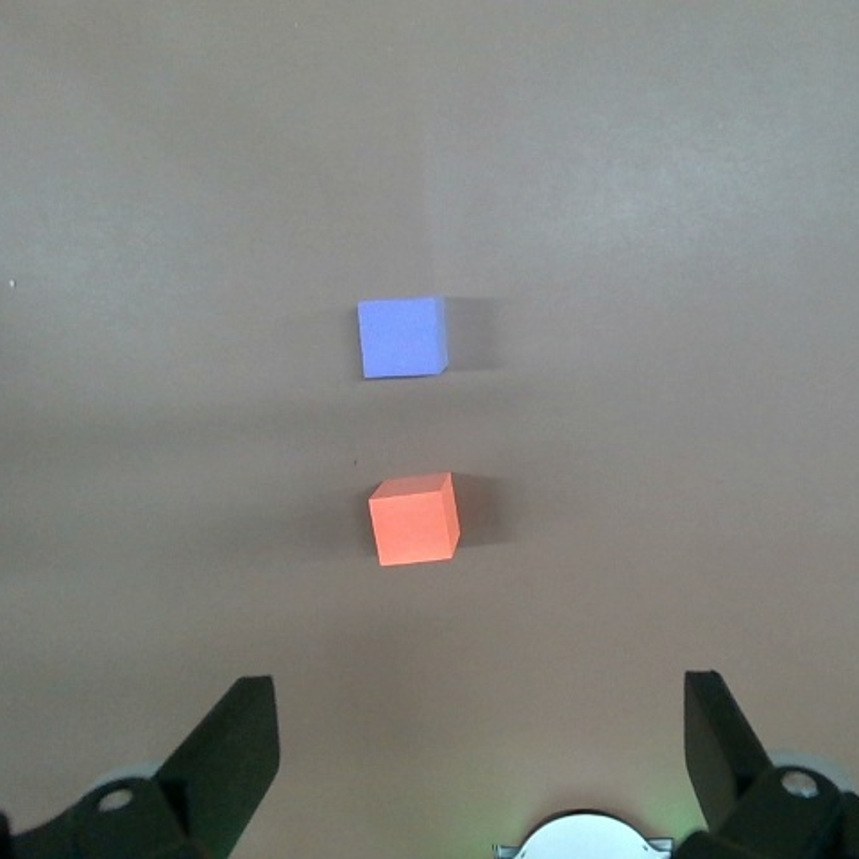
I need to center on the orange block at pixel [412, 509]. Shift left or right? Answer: left
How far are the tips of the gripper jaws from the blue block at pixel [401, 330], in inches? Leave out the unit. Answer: 16.3
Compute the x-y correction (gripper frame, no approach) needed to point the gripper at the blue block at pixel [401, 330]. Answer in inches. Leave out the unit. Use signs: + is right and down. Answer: (-3.3, -3.7)
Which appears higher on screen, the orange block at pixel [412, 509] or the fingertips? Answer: the orange block at pixel [412, 509]
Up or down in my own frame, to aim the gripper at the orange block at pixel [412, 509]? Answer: down
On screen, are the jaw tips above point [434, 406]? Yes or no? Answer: no
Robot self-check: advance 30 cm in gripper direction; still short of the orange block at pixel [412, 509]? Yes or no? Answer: yes
